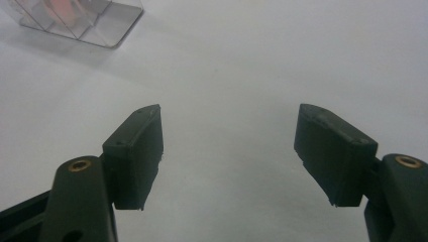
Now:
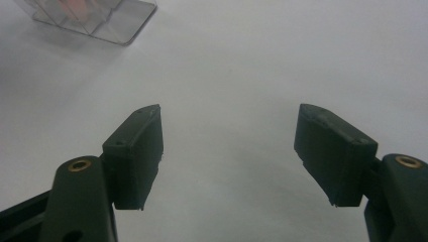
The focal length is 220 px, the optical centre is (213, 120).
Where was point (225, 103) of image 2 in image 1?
[211, 101]
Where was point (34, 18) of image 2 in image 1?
[21, 24]
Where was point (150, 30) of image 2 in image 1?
[138, 33]
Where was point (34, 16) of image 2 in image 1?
[21, 22]
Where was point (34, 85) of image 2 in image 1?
[23, 89]
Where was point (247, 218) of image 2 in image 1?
[235, 208]
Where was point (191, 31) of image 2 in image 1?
[177, 34]
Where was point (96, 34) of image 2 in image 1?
[84, 38]
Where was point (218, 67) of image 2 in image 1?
[204, 67]
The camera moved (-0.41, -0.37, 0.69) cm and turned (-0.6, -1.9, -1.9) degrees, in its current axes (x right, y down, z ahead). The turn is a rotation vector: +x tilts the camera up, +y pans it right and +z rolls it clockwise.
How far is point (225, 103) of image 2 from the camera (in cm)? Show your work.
Match in image 1: (211, 101)
Lens distortion: small
With the camera's turn undone = (211, 101) rotated by (0.6, 1.9, 1.9) degrees = (219, 99)
Shift in x = 219 − 225 = -6 px, too small to triangulate
Estimated depth ≈ 16.1 cm
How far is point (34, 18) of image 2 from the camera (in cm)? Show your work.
Match in image 1: (21, 24)
Lens distortion: small
With the camera's turn undone = (21, 24) rotated by (0.6, 1.9, 1.9) degrees = (36, 18)
Shift in x = 36 − 34 = 2 px, too small to triangulate
Estimated depth ≈ 22.2 cm
